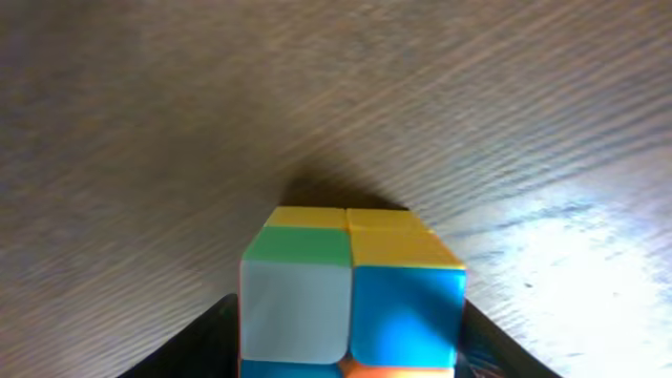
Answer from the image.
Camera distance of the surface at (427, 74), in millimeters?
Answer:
113 millimeters.
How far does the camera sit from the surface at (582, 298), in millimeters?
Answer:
Estimated at 126 millimeters.
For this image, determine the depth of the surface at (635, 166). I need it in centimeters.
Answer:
11.7 centimeters or so.
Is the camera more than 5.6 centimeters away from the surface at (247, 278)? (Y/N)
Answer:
Y
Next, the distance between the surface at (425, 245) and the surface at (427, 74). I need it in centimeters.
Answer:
Somewhere around 5.9 centimeters.
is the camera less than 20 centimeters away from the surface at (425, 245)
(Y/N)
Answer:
Y
